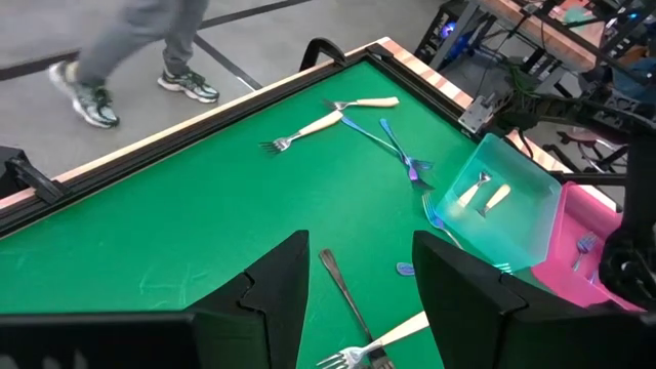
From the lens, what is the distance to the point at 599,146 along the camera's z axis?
243.0cm

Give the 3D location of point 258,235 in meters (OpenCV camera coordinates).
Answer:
(-0.101, 0.066, 0.461)

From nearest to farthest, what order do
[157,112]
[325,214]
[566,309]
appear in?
[566,309] < [325,214] < [157,112]

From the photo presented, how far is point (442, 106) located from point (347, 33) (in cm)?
217.4

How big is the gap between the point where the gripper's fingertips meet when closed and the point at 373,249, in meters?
0.411

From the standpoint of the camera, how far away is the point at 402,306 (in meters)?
0.468

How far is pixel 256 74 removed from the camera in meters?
2.011

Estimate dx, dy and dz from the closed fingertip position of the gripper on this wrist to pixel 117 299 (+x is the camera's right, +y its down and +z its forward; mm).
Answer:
(-244, 103, 249)

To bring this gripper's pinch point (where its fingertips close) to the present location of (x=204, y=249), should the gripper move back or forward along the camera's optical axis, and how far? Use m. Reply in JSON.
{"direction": "forward", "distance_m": 0.313}

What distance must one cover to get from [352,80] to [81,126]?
51.05 inches

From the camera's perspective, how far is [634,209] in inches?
13.48

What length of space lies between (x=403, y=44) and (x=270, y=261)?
3.179 meters

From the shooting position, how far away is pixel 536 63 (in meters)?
2.696

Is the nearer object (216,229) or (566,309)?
(566,309)

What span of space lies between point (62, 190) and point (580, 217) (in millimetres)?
924

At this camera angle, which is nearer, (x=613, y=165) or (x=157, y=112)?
(x=157, y=112)

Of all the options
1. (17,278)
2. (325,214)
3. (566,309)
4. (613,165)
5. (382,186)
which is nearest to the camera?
(566,309)

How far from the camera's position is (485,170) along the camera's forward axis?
0.724 meters

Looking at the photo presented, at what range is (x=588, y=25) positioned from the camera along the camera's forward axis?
6.001 ft

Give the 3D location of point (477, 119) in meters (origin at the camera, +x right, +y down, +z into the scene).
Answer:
(0.357, -0.167, 0.810)

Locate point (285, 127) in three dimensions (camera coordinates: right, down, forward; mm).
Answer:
(-83, -108, 601)

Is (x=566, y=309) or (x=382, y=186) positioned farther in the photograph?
(x=382, y=186)

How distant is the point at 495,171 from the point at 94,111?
1566mm

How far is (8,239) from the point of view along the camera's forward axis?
1.173ft

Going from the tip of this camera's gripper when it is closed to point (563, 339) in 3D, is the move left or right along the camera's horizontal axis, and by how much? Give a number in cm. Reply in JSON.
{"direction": "right", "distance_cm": 2.2}

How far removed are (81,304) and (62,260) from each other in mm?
57

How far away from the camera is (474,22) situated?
2.284 m
